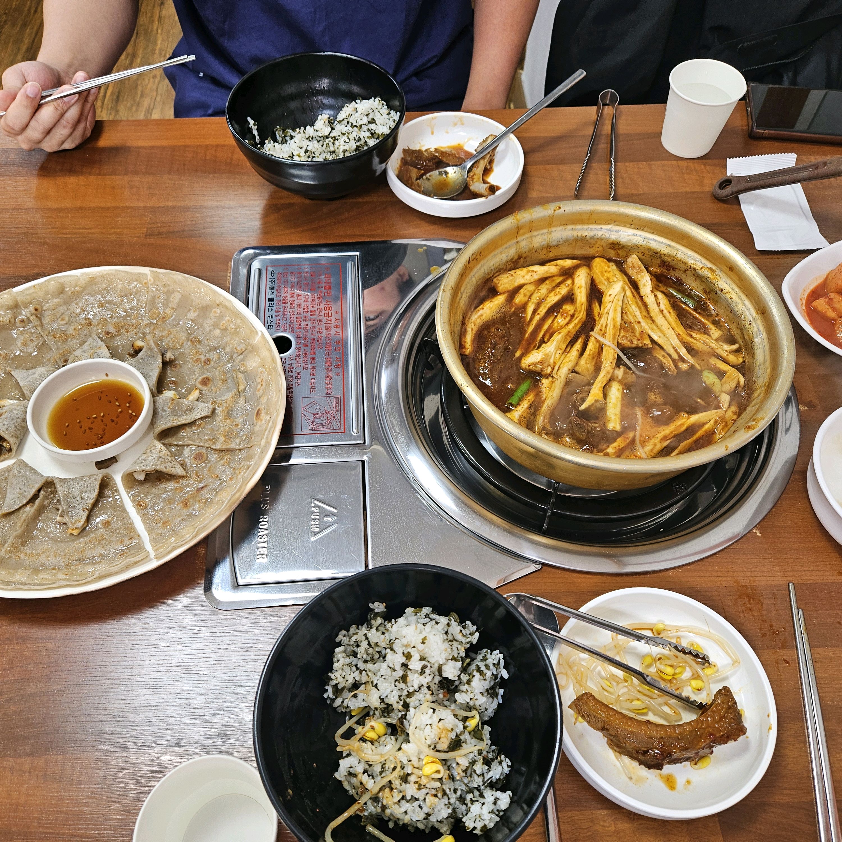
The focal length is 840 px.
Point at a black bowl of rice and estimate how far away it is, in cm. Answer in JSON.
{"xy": [317, 121], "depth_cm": 79.6}
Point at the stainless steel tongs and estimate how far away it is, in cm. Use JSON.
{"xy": [614, 630], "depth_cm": 53.7}
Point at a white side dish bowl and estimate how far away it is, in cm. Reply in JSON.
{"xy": [725, 758], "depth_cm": 52.0}
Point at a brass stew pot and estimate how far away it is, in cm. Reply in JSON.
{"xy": [655, 253], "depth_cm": 67.3}
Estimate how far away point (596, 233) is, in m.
0.68
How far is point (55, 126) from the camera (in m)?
0.79
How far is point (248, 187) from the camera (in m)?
0.80
